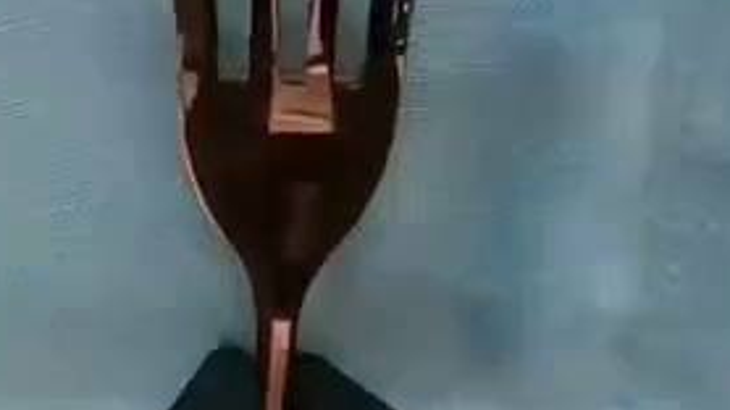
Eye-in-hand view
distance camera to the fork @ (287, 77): 8.4 cm
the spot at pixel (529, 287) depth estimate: 10.3 cm
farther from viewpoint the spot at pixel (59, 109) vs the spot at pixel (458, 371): the spot at pixel (458, 371)
